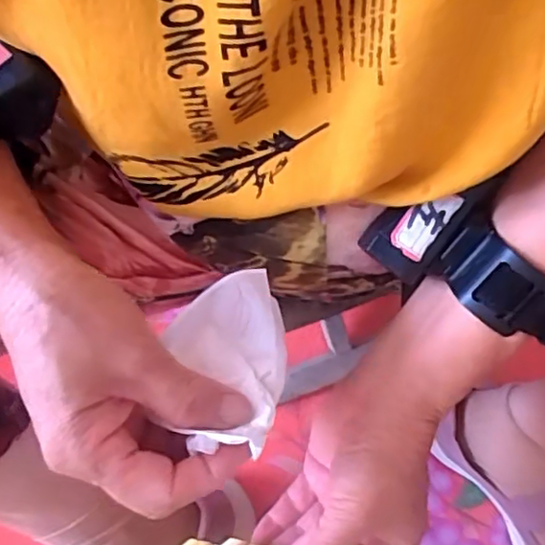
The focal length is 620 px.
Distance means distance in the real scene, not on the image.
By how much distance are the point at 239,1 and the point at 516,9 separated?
9.1 cm

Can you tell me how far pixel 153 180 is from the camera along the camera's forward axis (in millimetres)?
317

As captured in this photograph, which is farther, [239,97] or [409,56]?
[239,97]

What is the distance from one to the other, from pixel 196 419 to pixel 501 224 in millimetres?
172

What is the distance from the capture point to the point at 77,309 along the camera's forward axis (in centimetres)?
25.6

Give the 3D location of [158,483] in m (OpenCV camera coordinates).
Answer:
(-0.047, 0.086, 0.254)

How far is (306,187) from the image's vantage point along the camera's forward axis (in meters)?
0.295

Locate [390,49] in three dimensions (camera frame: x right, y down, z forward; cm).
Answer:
(4.1, -7.7, 21.6)

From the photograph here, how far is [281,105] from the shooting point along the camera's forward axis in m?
0.273

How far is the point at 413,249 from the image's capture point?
308 mm

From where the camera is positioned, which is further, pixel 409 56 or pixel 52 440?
pixel 52 440

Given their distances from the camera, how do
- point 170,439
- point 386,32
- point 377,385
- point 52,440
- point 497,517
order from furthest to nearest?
point 497,517, point 377,385, point 170,439, point 52,440, point 386,32

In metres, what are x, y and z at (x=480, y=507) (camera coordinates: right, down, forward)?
(0.192, 0.217, 0.569)

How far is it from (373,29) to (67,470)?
0.205m

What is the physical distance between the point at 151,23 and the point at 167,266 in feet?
0.648

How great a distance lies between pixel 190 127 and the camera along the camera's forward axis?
10.83 inches

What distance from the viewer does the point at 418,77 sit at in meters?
0.225

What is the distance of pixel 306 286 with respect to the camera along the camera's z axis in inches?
14.43

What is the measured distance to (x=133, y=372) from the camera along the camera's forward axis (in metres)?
0.257

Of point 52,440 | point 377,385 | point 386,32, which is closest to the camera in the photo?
point 386,32

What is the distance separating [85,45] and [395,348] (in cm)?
20.9

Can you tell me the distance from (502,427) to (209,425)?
0.311 meters

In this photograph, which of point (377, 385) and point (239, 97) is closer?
point (239, 97)
